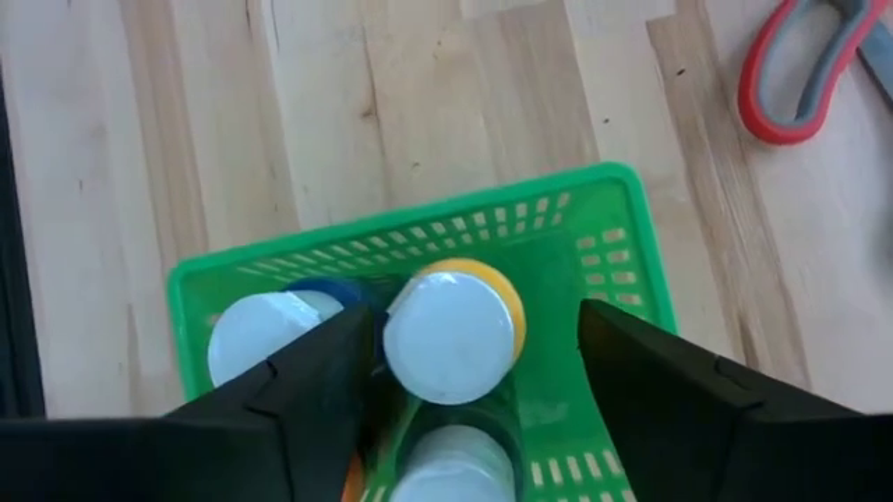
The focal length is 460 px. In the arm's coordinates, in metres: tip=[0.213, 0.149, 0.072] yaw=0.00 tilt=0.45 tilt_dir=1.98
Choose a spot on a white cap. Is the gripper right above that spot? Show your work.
White cap: at (448, 328)
Going straight down, the gripper lands at: (486, 327)
Offset right in the picture ≈ -0.006 m
Offset up in the picture ≈ 0.001 m
Picture right, in the arm's axes = (cos(yaw), sin(yaw)) = (cos(0.00), sin(0.00)) = (1.000, 0.000)
Picture up, in the arm's axes = (-sin(yaw), cos(yaw)) = (0.000, 1.000)
Move = offset right × picture right + offset up × picture up = -0.006 × (1.000, 0.000) + 0.001 × (0.000, 1.000) = (-0.006, 0.001) m
New position = tip + move = (0.213, 0.149) + (-0.006, 0.001) = (0.207, 0.150) m
Distance to move = √((-0.006)² + 0.001²) = 0.006 m
Lined up (within 0.02 m)? 0.006 < 0.02, so yes
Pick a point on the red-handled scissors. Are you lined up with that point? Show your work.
Red-handled scissors: at (863, 34)
Going straight down, the gripper lands at: (486, 327)
Offset right in the picture ≈ 0.133 m
Offset up in the picture ≈ 0.103 m
Picture right, in the arm's axes = (cos(yaw), sin(yaw)) = (cos(0.00), sin(0.00)) = (1.000, 0.000)
Picture up, in the arm's axes = (-sin(yaw), cos(yaw)) = (0.000, 1.000)
Move = offset right × picture right + offset up × picture up = 0.133 × (1.000, 0.000) + 0.103 × (0.000, 1.000) = (0.133, 0.103) m
New position = tip + move = (0.213, 0.149) + (0.133, 0.103) = (0.346, 0.252) m
Distance to move = √(0.133² + 0.103²) = 0.168 m
Lined up (within 0.02 m)? 0.168 ≥ 0.02, so no
